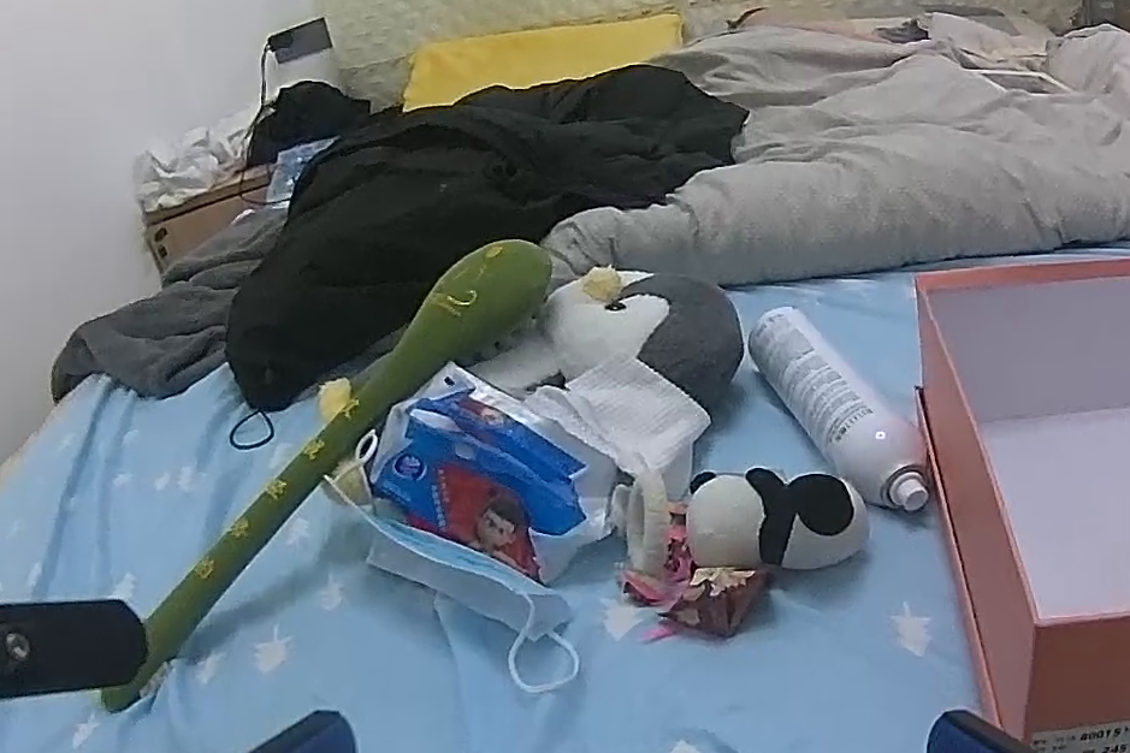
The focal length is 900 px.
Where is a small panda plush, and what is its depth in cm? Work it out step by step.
Pixel: (751, 519)
Endpoints: (686, 516), (867, 521)
Size in pixels = √((867 − 686)² + (521 − 516)²) = 181 px
Real size ≈ 10.4 cm
Distance from the camera = focal length × real size ÷ size in pixels = 900 × 10.4 ÷ 181 = 51.7 cm
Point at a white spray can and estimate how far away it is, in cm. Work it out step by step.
Pixel: (845, 415)
Endpoints: (814, 439), (869, 385)
Size in pixels = √((869 − 814)² + (439 − 385)²) = 77 px
Real size ≈ 5.2 cm
Distance from the camera = focal length × real size ÷ size in pixels = 900 × 5.2 ÷ 77 = 60.8 cm
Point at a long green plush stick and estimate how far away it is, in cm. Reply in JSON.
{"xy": [491, 291], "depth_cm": 59.6}
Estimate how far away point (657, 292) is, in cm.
63.8
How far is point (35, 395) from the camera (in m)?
1.497
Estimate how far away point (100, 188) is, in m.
1.641
